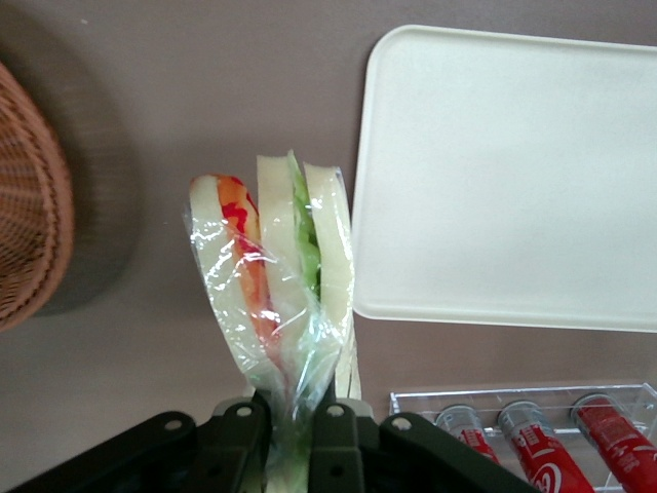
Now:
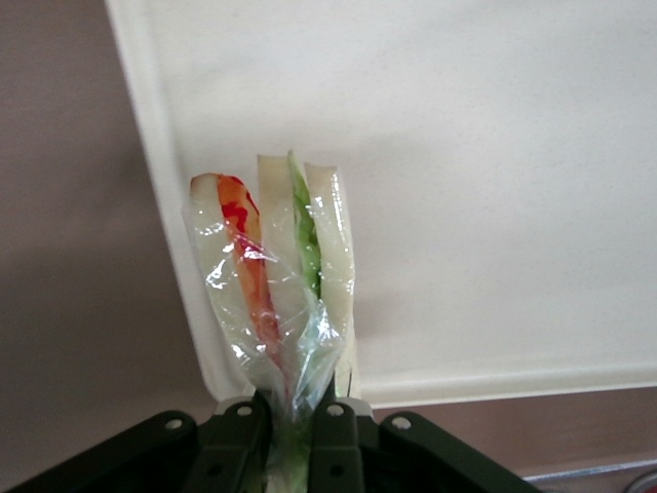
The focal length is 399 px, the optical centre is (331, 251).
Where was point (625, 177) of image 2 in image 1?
[600, 203]
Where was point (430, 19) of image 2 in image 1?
[516, 108]
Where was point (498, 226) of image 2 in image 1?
[529, 221]
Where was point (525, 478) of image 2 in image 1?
[515, 389]
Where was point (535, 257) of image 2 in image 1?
[546, 242]
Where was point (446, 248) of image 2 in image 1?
[498, 229]
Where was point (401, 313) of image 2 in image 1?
[465, 265]
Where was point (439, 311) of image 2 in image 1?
[487, 267]
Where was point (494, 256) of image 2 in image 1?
[523, 238]
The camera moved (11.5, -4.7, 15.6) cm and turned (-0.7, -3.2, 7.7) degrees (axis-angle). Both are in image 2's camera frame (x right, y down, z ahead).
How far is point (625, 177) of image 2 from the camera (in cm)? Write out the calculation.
In image 1: (600, 203)
Lens distortion: small
With the camera's turn undone = (600, 203) rotated by (0.7, 3.2, -7.7) degrees = (625, 157)
Disparity in y = 157 - 177 = -20 px
Pixels from centre = 157 - 251 = -94 px
Depth = (focal length × move down - pixels from centre × move ahead) / disparity = (399 × (-4.7) - (-94) × 15.6) / (-20) = (-1875.3 - (-1466.4)) / (-20) = -408.9 / (-20) = 20.4 cm
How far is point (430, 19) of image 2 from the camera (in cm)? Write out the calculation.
In image 1: (516, 108)
Lens distortion: small
With the camera's turn undone = (516, 108) rotated by (0.7, 3.2, -7.7) degrees = (523, 73)
Disparity in x = 523 - 430 = 93 px
Pixels from centre = 523 - 331 = 192 px
Depth = (focal length × move right - pixels from centre × move ahead) / disparity = (399 × 11.5 - 192 × 15.6) / 93 = (4588.5 - 2995.2) / 93 = 1593.3 / 93 = 17.1 cm
